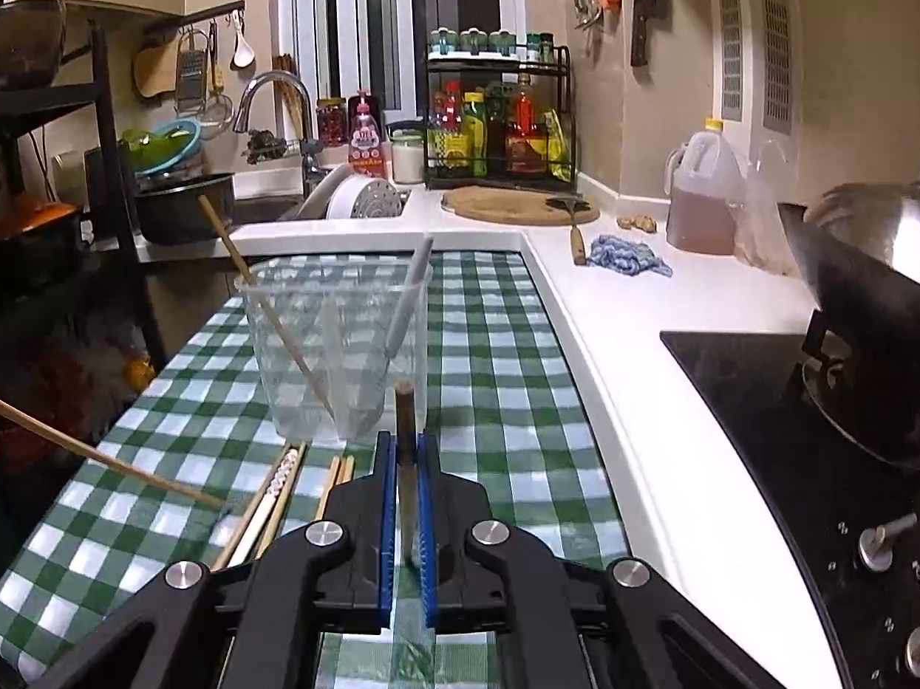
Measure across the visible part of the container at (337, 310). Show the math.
Actual span ≈ 14.2 cm
Edge pixels: (254, 349), (426, 349)
Span in pixels = 426 - 254 = 172 px
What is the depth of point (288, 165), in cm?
132.6
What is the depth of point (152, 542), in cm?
28.8
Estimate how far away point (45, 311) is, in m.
0.635
